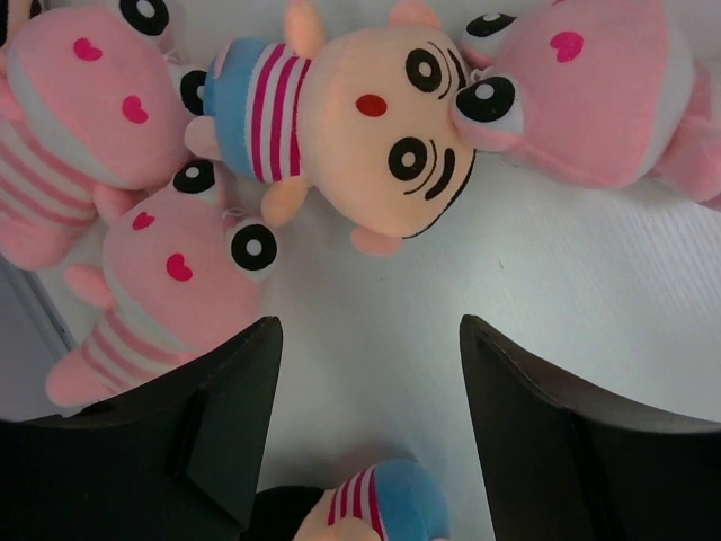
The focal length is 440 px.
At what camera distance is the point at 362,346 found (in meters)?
0.34

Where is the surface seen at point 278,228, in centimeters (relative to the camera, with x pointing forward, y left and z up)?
(33.3, 6.6, 3.3)

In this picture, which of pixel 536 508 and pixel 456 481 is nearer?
pixel 536 508

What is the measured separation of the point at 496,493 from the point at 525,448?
0.03m

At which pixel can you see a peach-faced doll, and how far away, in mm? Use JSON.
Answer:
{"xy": [361, 124], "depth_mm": 221}

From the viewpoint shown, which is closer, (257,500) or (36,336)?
(257,500)

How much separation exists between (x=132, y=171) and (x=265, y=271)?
0.11 metres

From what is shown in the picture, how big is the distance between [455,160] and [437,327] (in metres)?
0.13

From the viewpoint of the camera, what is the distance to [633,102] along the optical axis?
0.19 metres

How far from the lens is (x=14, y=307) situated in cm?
40.9

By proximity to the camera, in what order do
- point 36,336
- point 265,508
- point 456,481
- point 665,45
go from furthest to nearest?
point 36,336, point 456,481, point 265,508, point 665,45

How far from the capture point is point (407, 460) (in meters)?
0.33

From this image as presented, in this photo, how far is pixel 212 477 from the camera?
87 mm

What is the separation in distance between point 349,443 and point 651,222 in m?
0.27

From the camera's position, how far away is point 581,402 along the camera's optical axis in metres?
0.07

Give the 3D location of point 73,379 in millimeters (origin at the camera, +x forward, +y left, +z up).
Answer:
(315, 211, -78)

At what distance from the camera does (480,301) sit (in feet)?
1.04

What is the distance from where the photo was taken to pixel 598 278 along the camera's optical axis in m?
0.30
